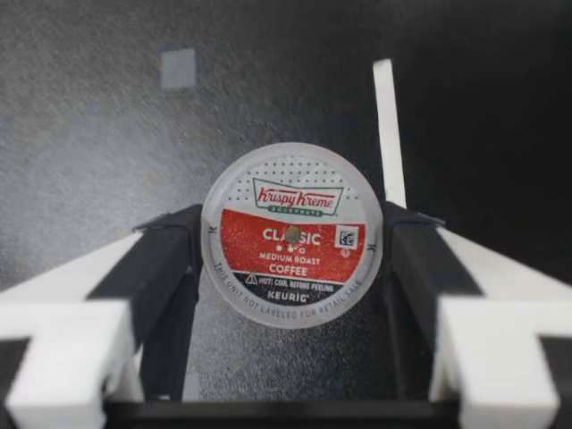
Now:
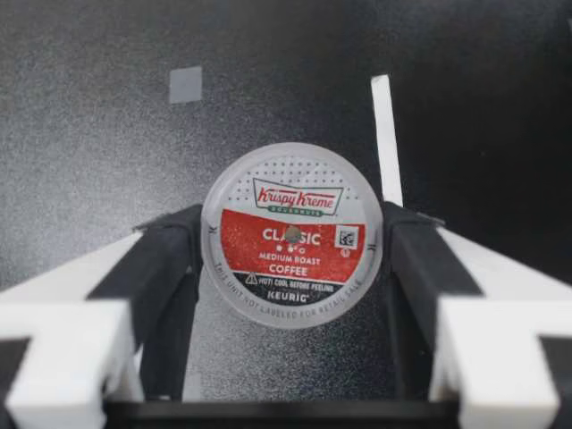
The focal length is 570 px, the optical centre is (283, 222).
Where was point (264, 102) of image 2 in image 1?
[260, 88]
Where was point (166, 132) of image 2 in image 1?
[159, 121]
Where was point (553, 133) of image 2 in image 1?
[561, 125]
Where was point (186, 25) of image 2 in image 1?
[177, 3]
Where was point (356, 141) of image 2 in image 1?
[356, 132]
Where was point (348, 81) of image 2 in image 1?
[348, 67]
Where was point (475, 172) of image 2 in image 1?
[480, 165]
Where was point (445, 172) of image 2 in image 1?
[449, 165]
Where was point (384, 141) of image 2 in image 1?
[386, 132]
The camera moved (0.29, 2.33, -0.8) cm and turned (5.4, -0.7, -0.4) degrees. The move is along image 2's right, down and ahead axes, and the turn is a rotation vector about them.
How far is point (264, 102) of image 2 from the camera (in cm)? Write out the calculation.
Same point in image 1: (260, 88)
Lens distortion: small
Corrected for the turn = (260, 88) rotated by (-5.4, 0.7, 0.4) degrees = (268, 144)
Parallax in y = 144 - 102 = 42 px
Pixels from centre = 144 - 222 = -78 px
Depth = (focal length · move down - pixels from centre · move ahead) / parallax = (570 · 2.33 - (-78) · (-0.8)) / 42 = (1328.1 - 62.4) / 42 = 1265.7 / 42 = 30.1 cm
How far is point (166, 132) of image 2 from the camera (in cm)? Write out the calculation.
Same point in image 1: (159, 121)
Lens distortion: small
Corrected for the turn = (159, 121) rotated by (-5.4, 0.7, 0.4) degrees = (168, 175)
Parallax in y = 175 - 132 = 43 px
Pixels from centre = 175 - 222 = -47 px
Depth = (focal length · move down - pixels from centre · move ahead) / parallax = (570 · 2.33 - (-47) · (-0.8)) / 43 = (1328.1 - 37.6) / 43 = 1290.5 / 43 = 30.0 cm
